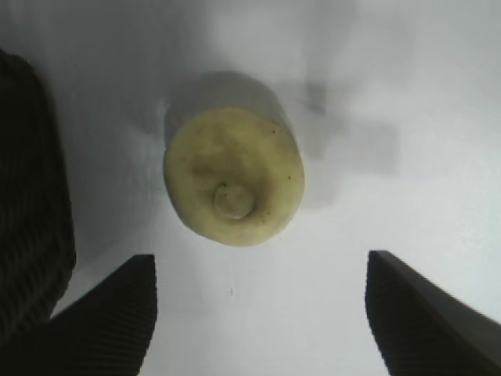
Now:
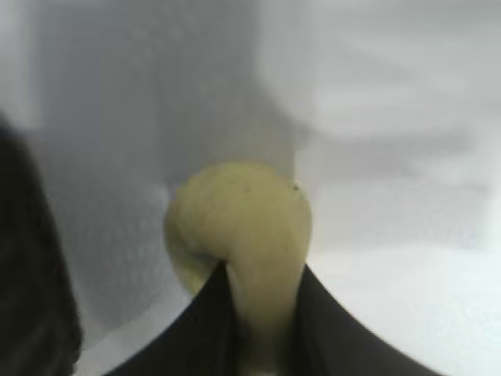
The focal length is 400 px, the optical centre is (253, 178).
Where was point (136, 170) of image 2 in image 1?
[141, 108]
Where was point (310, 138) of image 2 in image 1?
[283, 86]
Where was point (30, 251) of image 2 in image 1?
[48, 170]
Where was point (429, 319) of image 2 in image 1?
[366, 235]
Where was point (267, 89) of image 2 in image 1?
[252, 46]
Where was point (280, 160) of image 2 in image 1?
[260, 103]
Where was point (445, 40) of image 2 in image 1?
[385, 15]
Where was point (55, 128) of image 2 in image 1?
[73, 70]
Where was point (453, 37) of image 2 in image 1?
[391, 13]
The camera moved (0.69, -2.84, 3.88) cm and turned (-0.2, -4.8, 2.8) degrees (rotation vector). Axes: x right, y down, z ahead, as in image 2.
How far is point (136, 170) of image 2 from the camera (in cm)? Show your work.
In image 1: (141, 108)
Lens distortion: small
Without the rotation = (141, 108) rotated by (0.2, 4.8, -2.8) degrees = (173, 113)
Parallax in y = 113 - 170 = -57 px
Pixels from centre = 113 - 178 = -65 px
Depth = (focal length * move down - pixels from centre * move ahead) / parallax = (400 * (-2.84) - (-65) * 3.88) / (-57) = (-1136 - (-252.2)) / (-57) = -883.8 / (-57) = 15.5 cm
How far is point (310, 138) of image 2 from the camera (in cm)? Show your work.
In image 1: (283, 86)
Lens distortion: small
Without the rotation = (283, 86) rotated by (0.2, 4.8, -2.8) degrees = (312, 81)
Parallax in y = 81 - 138 = -57 px
Pixels from centre = 81 - 178 = -97 px
Depth = (focal length * move down - pixels from centre * move ahead) / parallax = (400 * (-2.84) - (-97) * 3.88) / (-57) = (-1136 - (-376.36)) / (-57) = -759.64 / (-57) = 13.3 cm
